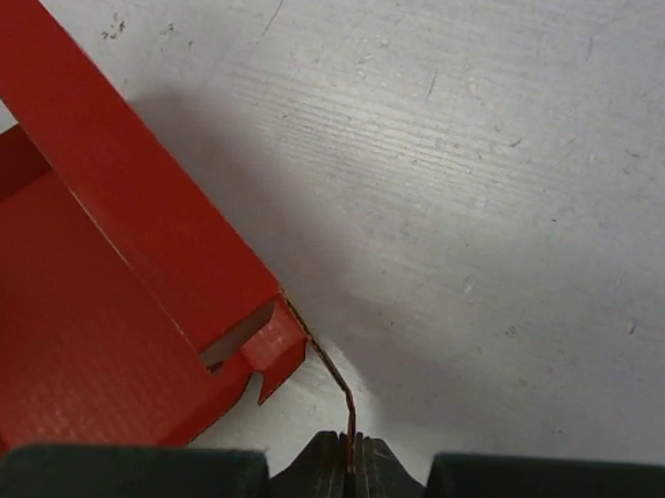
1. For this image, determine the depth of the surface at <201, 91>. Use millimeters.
Its depth is about 210 mm.
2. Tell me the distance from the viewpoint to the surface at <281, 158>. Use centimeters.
Its depth is about 20.3 cm.
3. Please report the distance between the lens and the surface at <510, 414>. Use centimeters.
Maybe 18.4 cm.
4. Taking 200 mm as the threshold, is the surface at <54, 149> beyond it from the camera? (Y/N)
N.
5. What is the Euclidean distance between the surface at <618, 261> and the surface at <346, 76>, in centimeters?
Just about 11.3 cm.
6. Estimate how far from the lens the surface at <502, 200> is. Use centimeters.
I'd estimate 18.1 cm.
